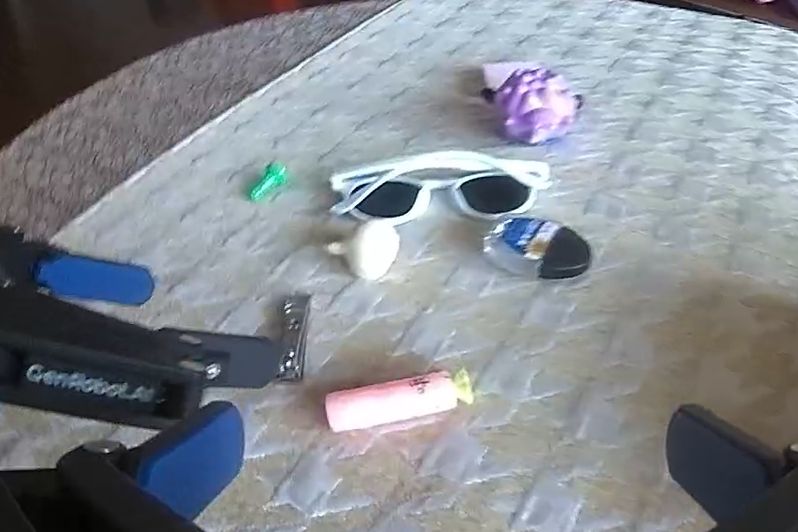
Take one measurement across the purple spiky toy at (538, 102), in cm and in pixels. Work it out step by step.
True size ≈ 5.1 cm
Edges: (501, 129), (567, 83)
Apparent size = √((567 − 501)² + (129 − 83)²) = 80 px
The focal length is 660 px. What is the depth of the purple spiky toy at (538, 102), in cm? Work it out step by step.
Distance = focal length × true size / apparent size = 660 × 5.1 / 80 = 42.1 cm
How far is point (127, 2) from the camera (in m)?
2.336
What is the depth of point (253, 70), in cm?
54.9
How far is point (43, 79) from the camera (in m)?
1.878
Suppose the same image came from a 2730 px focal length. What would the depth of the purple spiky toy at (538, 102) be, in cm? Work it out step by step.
Distance = focal length × true size / apparent size = 2730 × 5.1 / 80 = 174.0 cm
